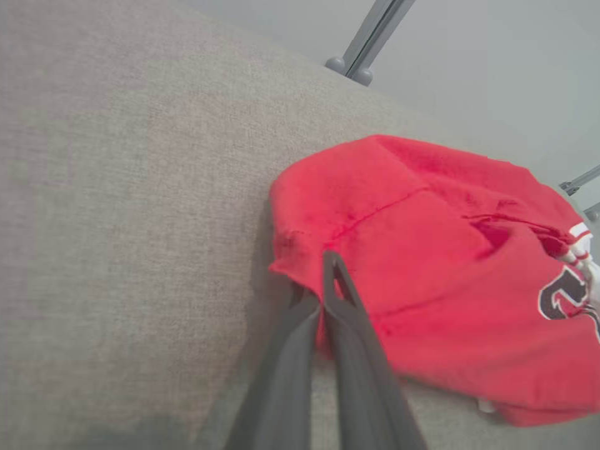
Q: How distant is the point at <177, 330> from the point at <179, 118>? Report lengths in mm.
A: Estimated: 114 mm.
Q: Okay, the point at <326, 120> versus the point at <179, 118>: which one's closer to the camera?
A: The point at <179, 118>, I think.
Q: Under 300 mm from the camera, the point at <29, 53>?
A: Yes.
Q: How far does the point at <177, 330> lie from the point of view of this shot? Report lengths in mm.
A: Roughly 119 mm.
